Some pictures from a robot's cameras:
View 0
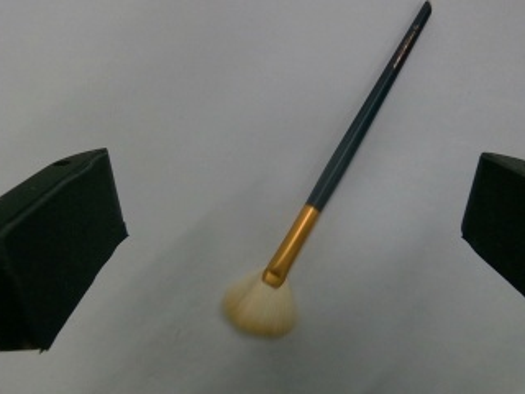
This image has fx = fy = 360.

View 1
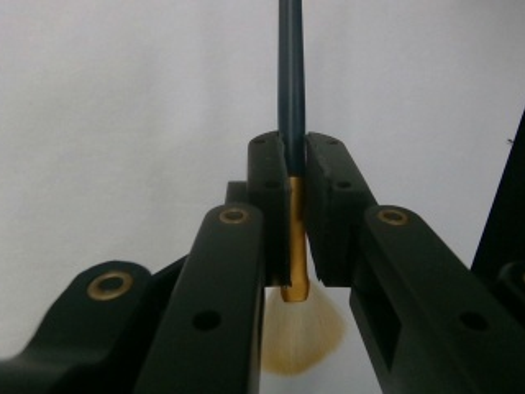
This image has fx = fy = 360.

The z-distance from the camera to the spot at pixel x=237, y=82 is 186 mm.
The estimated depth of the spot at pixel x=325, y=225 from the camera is 85 mm.
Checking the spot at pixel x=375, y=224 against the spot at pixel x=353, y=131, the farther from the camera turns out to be the spot at pixel x=353, y=131.
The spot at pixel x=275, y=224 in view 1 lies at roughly 86 mm from the camera.
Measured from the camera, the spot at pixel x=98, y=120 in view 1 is 175 mm away.
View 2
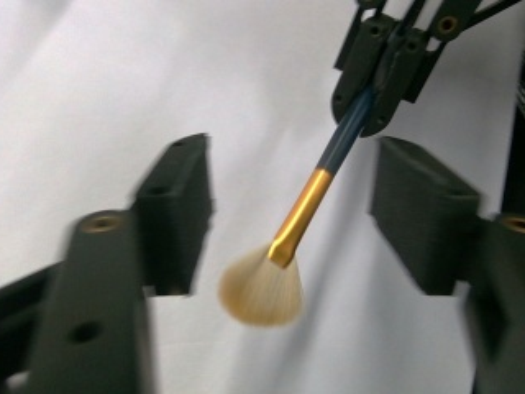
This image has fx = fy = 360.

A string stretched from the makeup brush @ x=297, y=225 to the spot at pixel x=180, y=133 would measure 103 mm.
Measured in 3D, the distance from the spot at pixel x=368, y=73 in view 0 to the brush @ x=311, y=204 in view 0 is 65 mm.
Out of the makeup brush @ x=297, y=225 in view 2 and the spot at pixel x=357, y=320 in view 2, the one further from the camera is the spot at pixel x=357, y=320 in view 2.
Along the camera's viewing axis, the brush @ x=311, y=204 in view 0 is 147 mm out.
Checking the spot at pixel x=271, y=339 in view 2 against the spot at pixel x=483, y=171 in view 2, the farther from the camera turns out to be the spot at pixel x=483, y=171 in view 2.
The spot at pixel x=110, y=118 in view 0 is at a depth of 158 mm.
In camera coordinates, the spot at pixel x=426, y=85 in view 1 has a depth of 192 mm.
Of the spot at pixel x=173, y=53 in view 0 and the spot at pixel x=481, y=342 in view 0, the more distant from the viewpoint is the spot at pixel x=173, y=53 in view 0.
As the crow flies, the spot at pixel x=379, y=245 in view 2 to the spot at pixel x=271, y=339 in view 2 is 70 mm.
